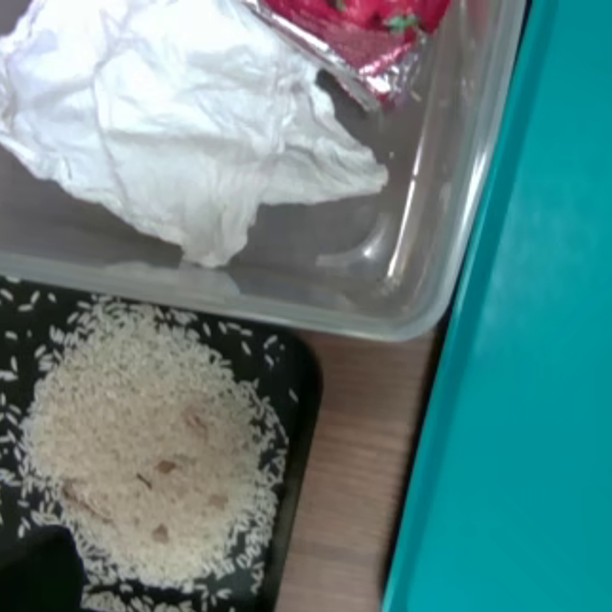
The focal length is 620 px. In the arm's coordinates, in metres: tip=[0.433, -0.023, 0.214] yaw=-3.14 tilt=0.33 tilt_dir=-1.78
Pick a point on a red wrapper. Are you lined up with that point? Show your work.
Red wrapper: at (362, 35)
Where the gripper would land: (346, 351)
Error right in the picture ~ 0.005 m
Error up in the picture ~ 0.139 m
Picture right, in the arm's axes = (cos(yaw), sin(yaw)) = (cos(-3.14), sin(-3.14)) = (-1.000, -0.002)
Picture up, in the arm's axes = (-sin(yaw), cos(yaw)) = (0.002, -1.000)
Move = error right * picture right + error up * picture up = 0.005 * (-1.000, -0.002) + 0.139 * (0.002, -1.000) = (-0.005, -0.139) m
Target = tip + move = (0.433, -0.023) + (-0.005, -0.139) = (0.428, -0.162) m
Distance to move = sqrt((-0.005)**2 + (-0.139)**2) = 0.139 m
Lined up (within 0.02 m)? 0.139 >= 0.02, so no
